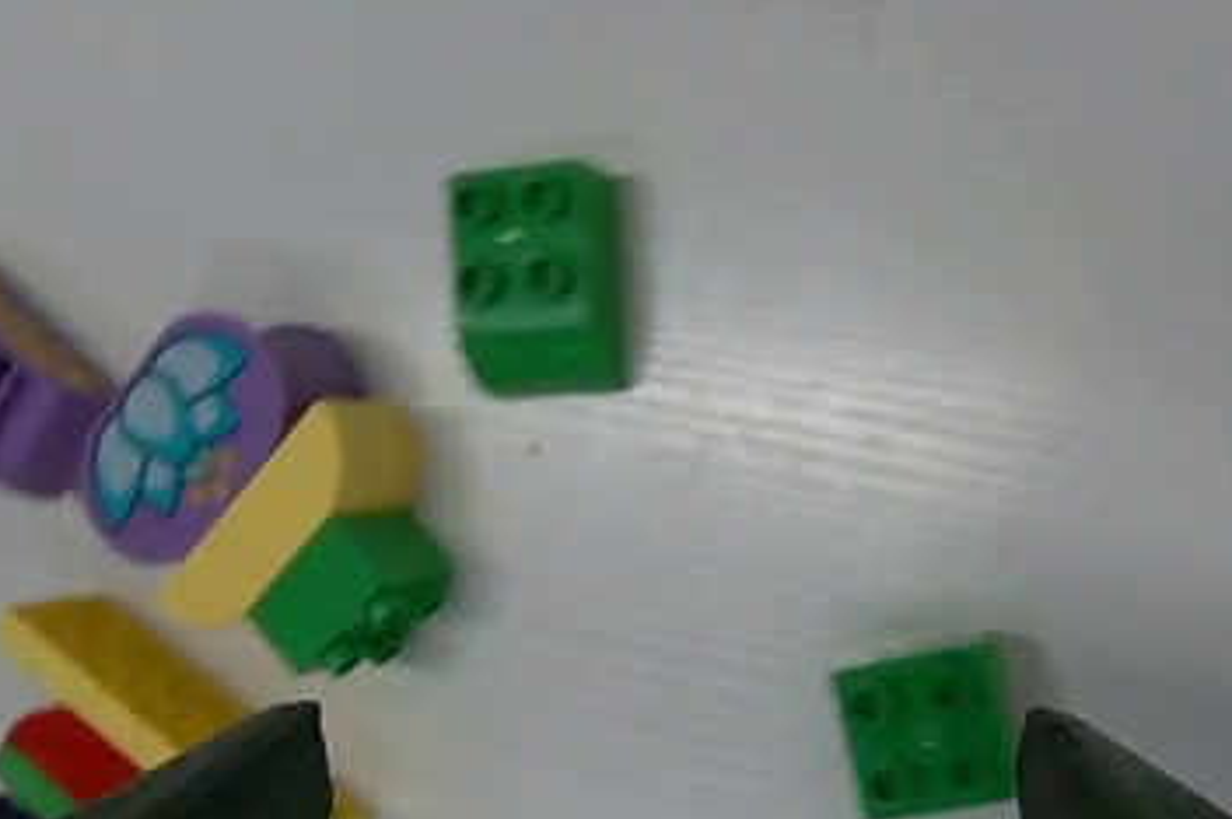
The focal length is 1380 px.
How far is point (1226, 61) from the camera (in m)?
0.26
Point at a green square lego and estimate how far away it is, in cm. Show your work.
Location: (537, 225)
Edges: (531, 167), (545, 394)
Span in pixels = √((545 − 531)² + (394 − 167)²) = 227 px
Actual span ≈ 4.7 cm
Depth = focal length × actual span / span in pixels = 1380 × 4.7 / 227 = 28.6 cm
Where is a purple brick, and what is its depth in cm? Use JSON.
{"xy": [8, 397], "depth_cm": 32.9}
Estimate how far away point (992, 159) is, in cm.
27.5
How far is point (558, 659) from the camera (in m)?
0.31
